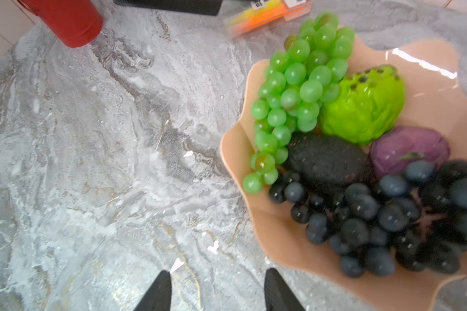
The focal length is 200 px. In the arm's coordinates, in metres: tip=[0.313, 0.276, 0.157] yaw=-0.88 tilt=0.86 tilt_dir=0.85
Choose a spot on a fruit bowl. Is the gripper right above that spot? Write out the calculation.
Fruit bowl: pixel (404, 296)
Where the gripper would land: (238, 262)
Offset right in the picture ≈ 0.121 m
Offset up in the picture ≈ -0.017 m
Picture right, in the arm's axes = (cos(yaw), sin(yaw)) = (cos(-0.88), sin(-0.88)) = (0.637, -0.771)
Picture up, in the arm's axes = (-sin(yaw), cos(yaw)) = (0.771, 0.637)
Move = offset right × picture right + offset up × picture up = 0.121 × (0.637, -0.771) + (-0.017) × (0.771, 0.637) = (0.064, -0.104) m
Target = tip + move = (0.313, 0.276) + (0.064, -0.104) = (0.377, 0.172) m
Length of the move = √(0.064² + (-0.104)²) = 0.122 m
Lined up (within 0.02 m)? 0.122 ≥ 0.02, so no
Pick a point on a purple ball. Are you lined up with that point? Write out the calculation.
Purple ball: pixel (410, 143)
Where the gripper would land: (238, 262)
Offset right in the picture ≈ 0.160 m
Offset up in the picture ≈ 0.091 m
Picture right, in the arm's axes = (cos(yaw), sin(yaw)) = (cos(-0.88), sin(-0.88)) = (0.637, -0.771)
Picture up, in the arm's axes = (-sin(yaw), cos(yaw)) = (0.771, 0.637)
Move = offset right × picture right + offset up × picture up = 0.160 × (0.637, -0.771) + 0.091 × (0.771, 0.637) = (0.172, -0.065) m
Target = tip + move = (0.313, 0.276) + (0.172, -0.065) = (0.485, 0.211) m
Length of the move = √(0.172² + (-0.065)²) = 0.184 m
Lined up (within 0.02 m)? 0.184 ≥ 0.02, so no
